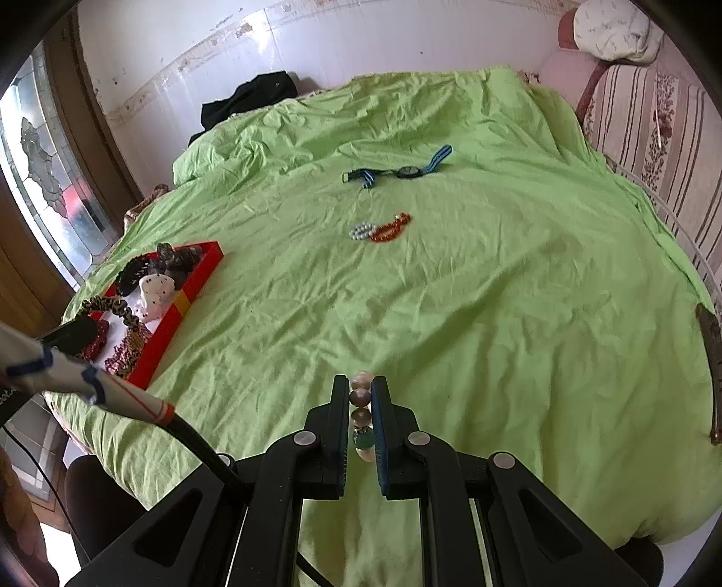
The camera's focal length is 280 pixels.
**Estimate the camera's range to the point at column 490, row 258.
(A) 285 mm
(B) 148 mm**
(A) 285 mm

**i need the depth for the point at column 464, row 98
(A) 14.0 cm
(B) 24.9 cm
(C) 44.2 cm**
(C) 44.2 cm

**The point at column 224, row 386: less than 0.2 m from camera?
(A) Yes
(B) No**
(B) No

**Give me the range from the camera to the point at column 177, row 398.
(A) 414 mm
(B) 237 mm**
(B) 237 mm

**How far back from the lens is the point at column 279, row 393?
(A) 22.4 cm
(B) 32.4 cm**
(A) 22.4 cm

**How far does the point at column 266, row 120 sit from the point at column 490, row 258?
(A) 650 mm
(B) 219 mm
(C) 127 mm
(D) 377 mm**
(A) 650 mm

